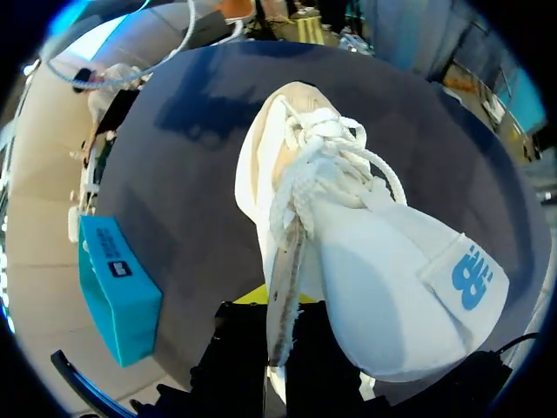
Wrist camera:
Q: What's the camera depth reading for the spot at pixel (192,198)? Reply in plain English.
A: Roughly 0.316 m.
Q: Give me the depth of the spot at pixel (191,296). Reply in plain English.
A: Somewhere near 0.304 m.
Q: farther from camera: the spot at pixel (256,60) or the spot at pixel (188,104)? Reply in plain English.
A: The spot at pixel (188,104), I'd say.
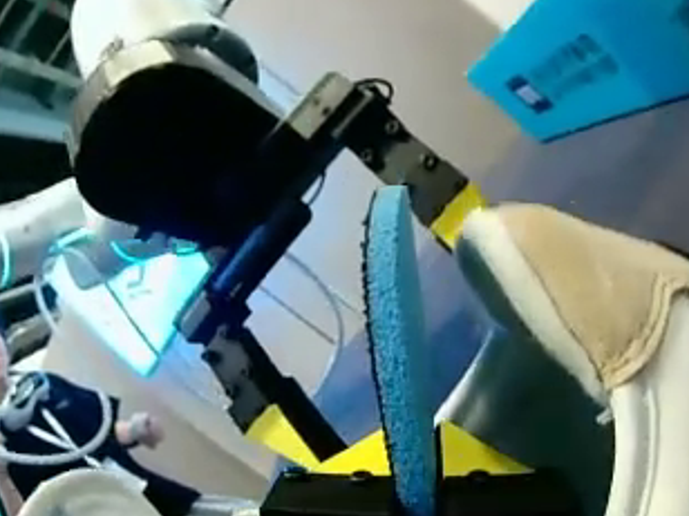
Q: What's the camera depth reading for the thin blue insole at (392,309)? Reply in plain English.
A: Roughly 0.083 m.
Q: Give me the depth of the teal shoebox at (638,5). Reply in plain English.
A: Somewhere near 0.246 m.
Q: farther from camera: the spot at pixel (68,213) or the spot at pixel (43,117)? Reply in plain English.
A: The spot at pixel (43,117), I'd say.
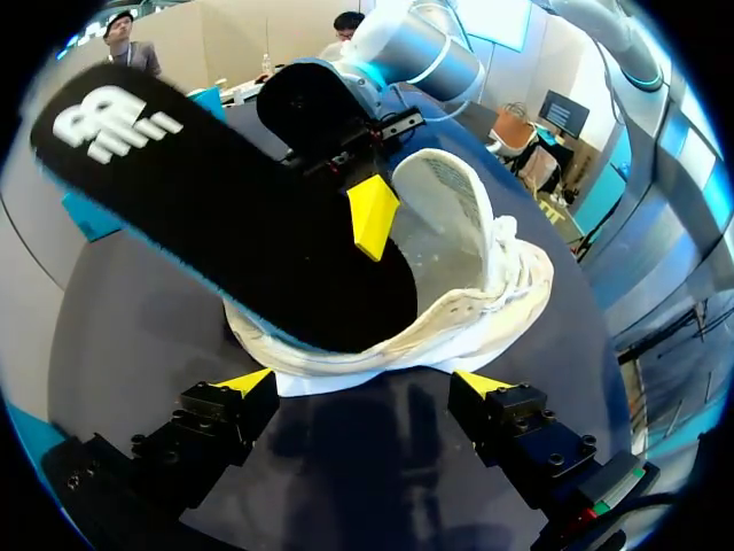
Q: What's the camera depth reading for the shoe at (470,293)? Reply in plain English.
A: Roughly 0.115 m.
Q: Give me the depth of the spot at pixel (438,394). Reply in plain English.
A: Somewhere near 0.183 m.
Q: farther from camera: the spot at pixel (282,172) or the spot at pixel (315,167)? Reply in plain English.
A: The spot at pixel (315,167), I'd say.
